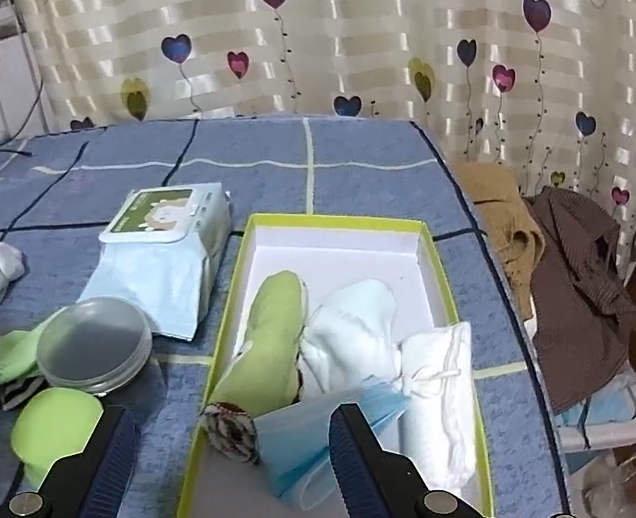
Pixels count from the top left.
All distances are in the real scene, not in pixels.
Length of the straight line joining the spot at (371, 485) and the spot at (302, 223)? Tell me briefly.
~316 millimetres

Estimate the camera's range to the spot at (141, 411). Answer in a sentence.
It's roughly 243 millimetres from the lens.

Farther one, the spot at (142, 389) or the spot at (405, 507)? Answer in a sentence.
I'd go with the spot at (142, 389).

